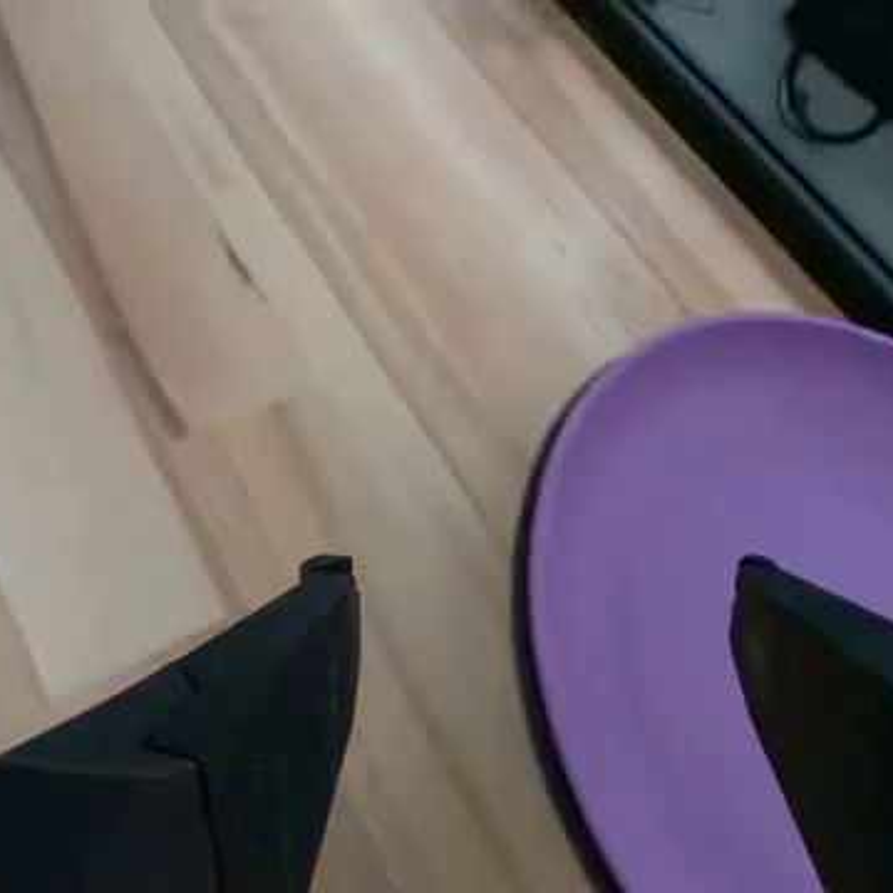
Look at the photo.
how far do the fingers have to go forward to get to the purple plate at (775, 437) 16.5 centimeters
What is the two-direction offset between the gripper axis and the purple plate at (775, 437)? right: 9.1 centimeters and down: 3.7 centimeters
